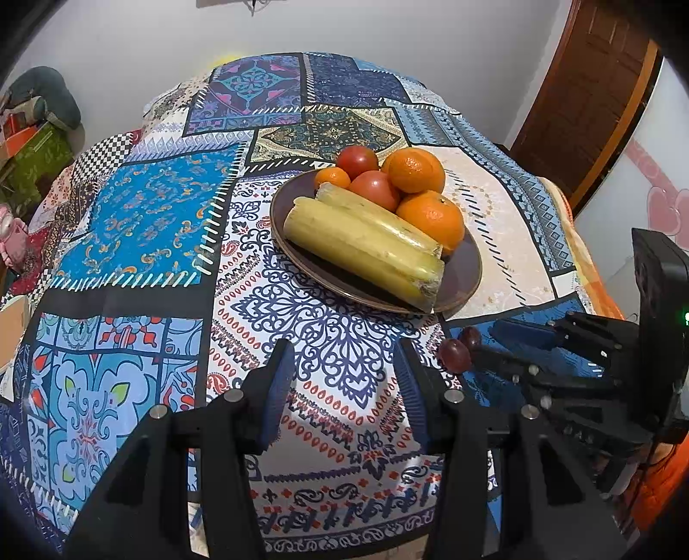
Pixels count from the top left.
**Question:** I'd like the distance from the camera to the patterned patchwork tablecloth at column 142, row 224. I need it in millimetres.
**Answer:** ~194mm

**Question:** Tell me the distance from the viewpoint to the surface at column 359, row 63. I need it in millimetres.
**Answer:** ~484mm

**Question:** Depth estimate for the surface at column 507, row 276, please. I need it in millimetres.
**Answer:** ~236mm

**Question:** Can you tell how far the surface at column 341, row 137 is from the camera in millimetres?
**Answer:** ~346mm

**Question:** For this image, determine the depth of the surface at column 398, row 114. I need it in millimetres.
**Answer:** ~397mm

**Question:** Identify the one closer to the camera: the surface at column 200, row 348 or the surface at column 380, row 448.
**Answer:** The surface at column 380, row 448

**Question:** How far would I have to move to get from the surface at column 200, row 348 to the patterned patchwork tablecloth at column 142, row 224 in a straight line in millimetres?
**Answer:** ~148mm

